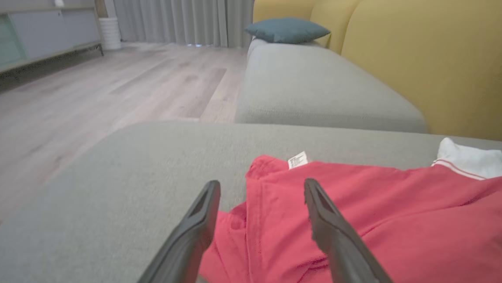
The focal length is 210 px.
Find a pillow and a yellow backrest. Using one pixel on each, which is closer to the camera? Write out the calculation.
Pillow: pixel (286, 29), depth ≈ 145.2 cm
Yellow backrest: pixel (441, 66), depth ≈ 61.3 cm
Comparison: 61.3 < 145.2
Answer: yellow backrest
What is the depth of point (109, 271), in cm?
17.6
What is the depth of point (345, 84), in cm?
68.7
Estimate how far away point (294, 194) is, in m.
0.231
